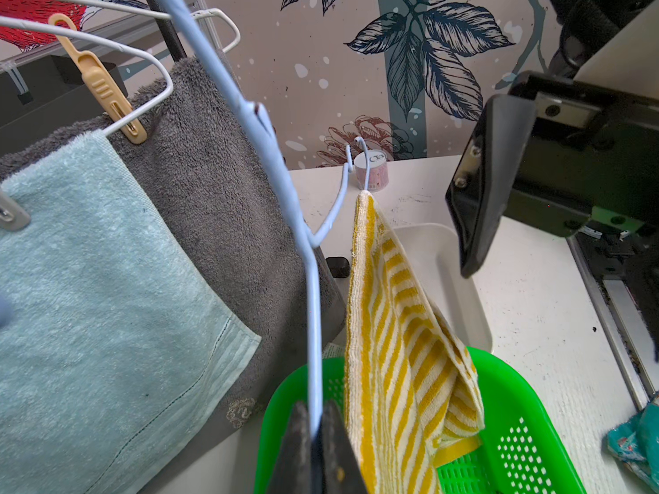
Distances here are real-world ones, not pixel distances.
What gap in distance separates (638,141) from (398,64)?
634 millimetres

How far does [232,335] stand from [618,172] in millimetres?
322

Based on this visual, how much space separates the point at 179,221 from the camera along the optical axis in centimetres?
25.1

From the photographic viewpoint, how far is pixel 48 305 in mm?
187

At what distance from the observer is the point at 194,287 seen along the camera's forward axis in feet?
0.82

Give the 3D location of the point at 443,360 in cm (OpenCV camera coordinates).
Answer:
(9.1, 8.5, 24.8)

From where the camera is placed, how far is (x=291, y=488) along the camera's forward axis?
6.3 cm

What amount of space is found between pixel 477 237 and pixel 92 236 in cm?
22.3

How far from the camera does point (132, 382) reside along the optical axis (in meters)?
0.25

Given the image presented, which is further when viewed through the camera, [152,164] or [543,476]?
[543,476]

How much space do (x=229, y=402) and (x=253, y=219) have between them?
0.764 ft

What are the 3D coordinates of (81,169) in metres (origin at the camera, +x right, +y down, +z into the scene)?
(-0.147, -0.043, 0.168)

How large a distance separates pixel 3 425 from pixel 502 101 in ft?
1.13

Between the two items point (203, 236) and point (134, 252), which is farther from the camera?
point (203, 236)

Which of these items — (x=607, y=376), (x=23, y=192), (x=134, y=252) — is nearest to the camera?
(x=23, y=192)

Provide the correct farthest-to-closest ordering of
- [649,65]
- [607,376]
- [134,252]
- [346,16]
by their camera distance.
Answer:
1. [346,16]
2. [607,376]
3. [134,252]
4. [649,65]

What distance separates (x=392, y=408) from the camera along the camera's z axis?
218 mm

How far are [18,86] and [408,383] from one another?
1.852ft

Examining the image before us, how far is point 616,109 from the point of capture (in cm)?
13.9

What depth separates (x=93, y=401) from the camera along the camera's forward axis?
235 mm

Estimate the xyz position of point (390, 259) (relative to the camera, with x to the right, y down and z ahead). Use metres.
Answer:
(0.043, 0.008, 0.218)

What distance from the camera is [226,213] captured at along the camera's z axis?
0.883ft

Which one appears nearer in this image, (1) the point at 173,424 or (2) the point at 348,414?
(2) the point at 348,414
